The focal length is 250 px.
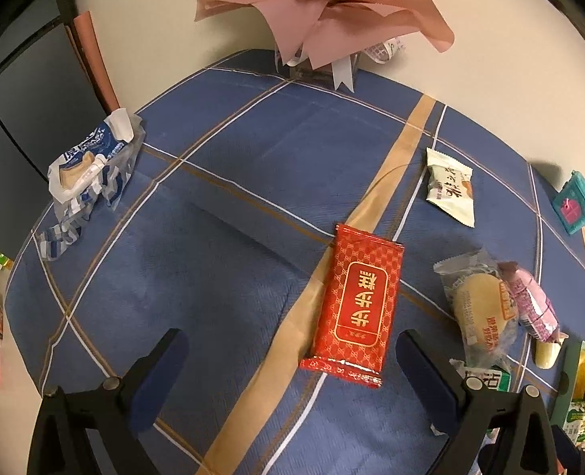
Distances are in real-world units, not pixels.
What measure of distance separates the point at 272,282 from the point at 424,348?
0.403ft

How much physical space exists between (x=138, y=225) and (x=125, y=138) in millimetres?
122

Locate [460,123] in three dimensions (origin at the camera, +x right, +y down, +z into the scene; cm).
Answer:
(27.5, -19.6, 30.5)

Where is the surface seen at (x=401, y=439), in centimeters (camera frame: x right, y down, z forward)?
(8.1, 14.5, 12.0)

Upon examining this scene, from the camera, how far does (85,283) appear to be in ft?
0.586

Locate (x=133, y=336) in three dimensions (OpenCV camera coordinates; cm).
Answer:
(-13.0, 7.8, 15.8)

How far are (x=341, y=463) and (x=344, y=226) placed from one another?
18.6cm

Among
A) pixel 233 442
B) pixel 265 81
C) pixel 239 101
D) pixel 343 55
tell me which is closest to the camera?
pixel 233 442

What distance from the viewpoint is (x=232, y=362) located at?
152 mm

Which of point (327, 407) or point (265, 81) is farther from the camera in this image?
point (265, 81)

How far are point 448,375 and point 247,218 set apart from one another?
0.608 ft

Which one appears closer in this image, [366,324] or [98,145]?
[366,324]

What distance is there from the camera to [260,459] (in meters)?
0.116

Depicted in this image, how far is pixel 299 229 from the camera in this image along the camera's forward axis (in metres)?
0.203

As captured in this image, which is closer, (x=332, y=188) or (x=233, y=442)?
(x=233, y=442)

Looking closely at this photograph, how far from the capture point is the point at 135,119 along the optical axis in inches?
10.41

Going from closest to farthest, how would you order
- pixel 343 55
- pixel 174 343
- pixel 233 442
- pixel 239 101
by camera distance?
1. pixel 174 343
2. pixel 233 442
3. pixel 343 55
4. pixel 239 101

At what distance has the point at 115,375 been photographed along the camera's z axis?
0.140m

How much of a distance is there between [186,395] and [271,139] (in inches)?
10.24

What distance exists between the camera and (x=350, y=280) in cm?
17.3

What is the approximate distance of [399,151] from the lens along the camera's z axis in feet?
0.833

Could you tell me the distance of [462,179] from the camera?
8.56 inches

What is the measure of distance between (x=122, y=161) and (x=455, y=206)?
1.162 feet
